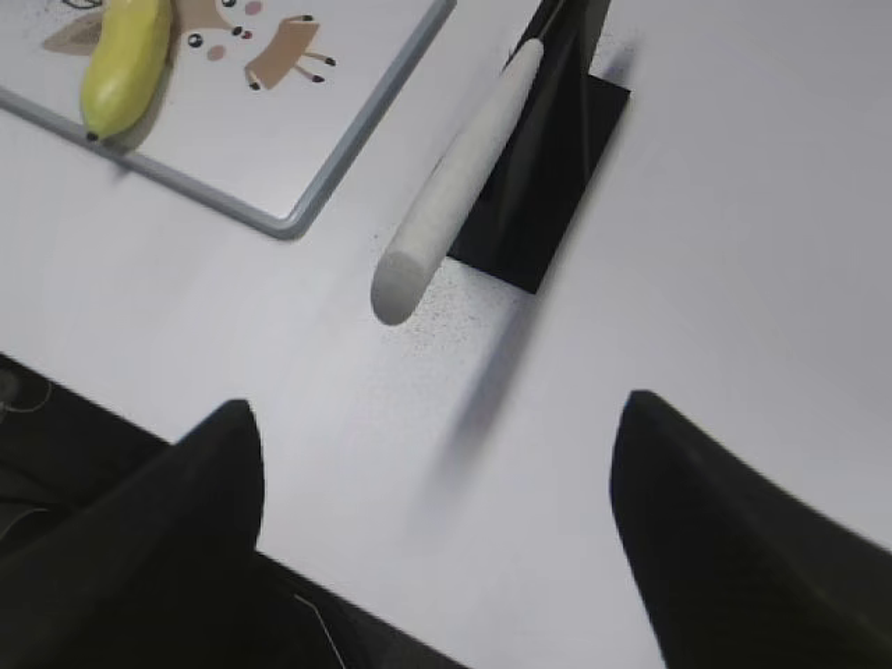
> In tool terms, how much left/right and up/down until the tool tip points at the handle at (428,230) in centimeters?
left: 0.2 cm, then up: 0.2 cm
> how far left-right is the banana at (121,77) relative to the hand
Report lengths in centimeters.
left: 17.0 cm
> How much more must the gripper move forward for its fingers to be level with the handle at (428,230) in centimeters?
approximately 12.0 cm
> Is the banana at (121,77) higher or lower than the gripper's aim point in the wrist camera, and by what distance in centimeters?
up: 3.2 cm
> Along the tool's pointing axis, how far past the tip is the banana at (121,77) in centimeters?
approximately 30.3 cm
